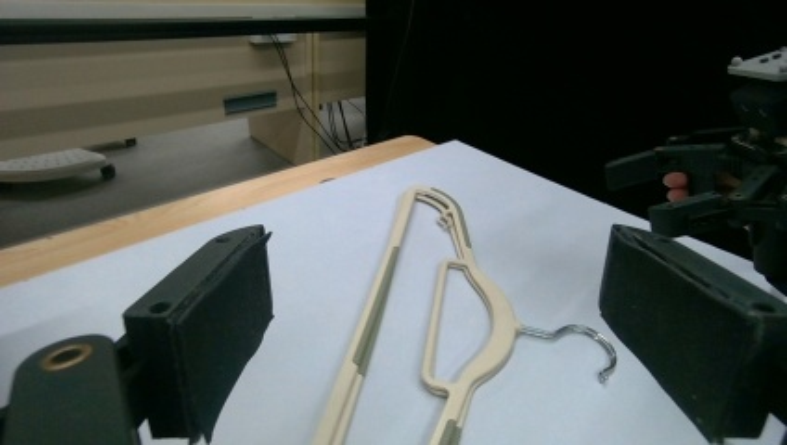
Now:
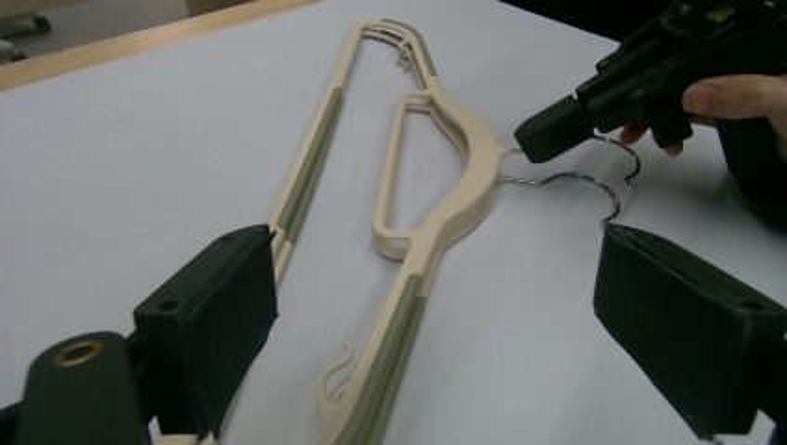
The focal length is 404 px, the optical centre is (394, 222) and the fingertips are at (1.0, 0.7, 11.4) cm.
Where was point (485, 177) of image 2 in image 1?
[506, 344]
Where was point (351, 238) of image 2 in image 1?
[405, 374]
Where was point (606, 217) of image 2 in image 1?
[602, 369]
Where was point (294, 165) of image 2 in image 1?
[363, 311]
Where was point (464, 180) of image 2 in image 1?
[491, 339]
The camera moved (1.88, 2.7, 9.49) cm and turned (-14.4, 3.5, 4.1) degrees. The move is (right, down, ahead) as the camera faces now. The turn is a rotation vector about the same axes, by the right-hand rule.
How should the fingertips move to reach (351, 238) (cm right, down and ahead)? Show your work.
In image 1: (405, 374)
Lens distortion: small
Without the rotation = (405, 374) rotated by (14.4, -3.5, -4.1) degrees = (387, 266)
Disparity in x = 387 - 351 = 36 px
Pixels from centre = 387 - 394 = -7 px
Depth = (focal length × move right - pixels from centre × move ahead) / disparity = (404 × 1.88 - (-7) × 9.49) / 36 = (759.52 - (-66.43)) / 36 = 825.95 / 36 = 22.9 cm
Right of the camera = (x - centre x) × depth / focal length = (351 - 394) × 22.9 / 404 = -2.4 cm
Down from the camera = (y - centre y) × depth / focal length = (238 - 222) × 22.9 / 404 = 0.9 cm
From the fingertips = (right, down, depth) - fingertips = (-2.4, 0.9, 22.9) - (1.0, 0.7, 11.4) = (-3.4, 0.2, 11.5) cm
Would closing now pinch that exact spot? no
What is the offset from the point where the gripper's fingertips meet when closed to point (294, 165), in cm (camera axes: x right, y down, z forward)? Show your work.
In image 1: (363, 311)
Lens distortion: small
Without the rotation = (363, 311) rotated by (14.4, -3.5, -4.1) degrees = (342, 211)
Disparity in x = 342 - 294 = 48 px
Pixels from centre = 342 - 394 = -52 px
Depth = (focal length × move right - pixels from centre × move ahead) / disparity = (404 × 1.88 - (-52) × 9.49) / 48 = (759.52 - (-493.48)) / 48 = 1253 / 48 = 26.1 cm
Right of the camera = (x - centre x) × depth / focal length = (294 - 394) × 26.1 / 404 = -6.5 cm
Down from the camera = (y - centre y) × depth / focal length = (165 - 222) × 26.1 / 404 = -3.7 cm
From the fingertips = (right, down, depth) - fingertips = (-6.5, -3.7, 26.1) - (1.0, 0.7, 11.4) = (-7.5, -4.4, 14.7) cm
Would closing now pinch that exact spot? no
